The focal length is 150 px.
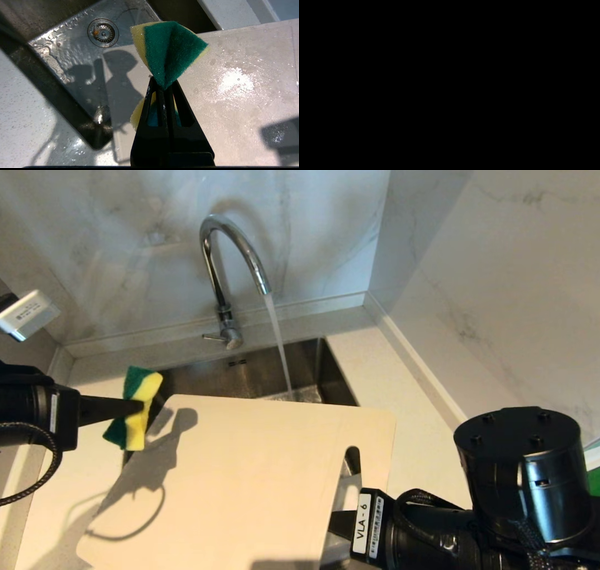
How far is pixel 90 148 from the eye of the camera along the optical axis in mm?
343

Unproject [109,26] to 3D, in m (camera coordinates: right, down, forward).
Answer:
(-0.168, -0.248, 0.627)

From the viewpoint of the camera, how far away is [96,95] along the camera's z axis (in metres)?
0.572

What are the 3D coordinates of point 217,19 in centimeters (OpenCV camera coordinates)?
(23.0, -22.7, 51.4)

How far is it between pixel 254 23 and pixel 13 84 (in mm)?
742

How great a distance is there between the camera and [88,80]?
0.579m

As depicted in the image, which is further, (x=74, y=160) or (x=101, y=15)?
(x=101, y=15)

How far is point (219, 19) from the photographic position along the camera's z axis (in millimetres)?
516

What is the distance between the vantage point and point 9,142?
30.9 cm

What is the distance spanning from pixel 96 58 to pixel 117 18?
194 mm

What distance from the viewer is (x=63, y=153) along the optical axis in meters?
0.329

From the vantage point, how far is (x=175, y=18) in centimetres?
60.7

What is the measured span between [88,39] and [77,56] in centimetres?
8.2

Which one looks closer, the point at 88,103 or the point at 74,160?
the point at 74,160

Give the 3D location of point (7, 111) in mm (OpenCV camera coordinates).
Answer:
(-296, 53, 315)

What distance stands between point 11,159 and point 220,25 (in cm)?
66.4

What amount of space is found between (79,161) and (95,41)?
1.457 feet

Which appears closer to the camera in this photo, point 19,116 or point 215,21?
point 19,116

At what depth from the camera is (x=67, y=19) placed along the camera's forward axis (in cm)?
57.6

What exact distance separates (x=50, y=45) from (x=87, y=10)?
19.8 cm

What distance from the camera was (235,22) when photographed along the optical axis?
53.5cm
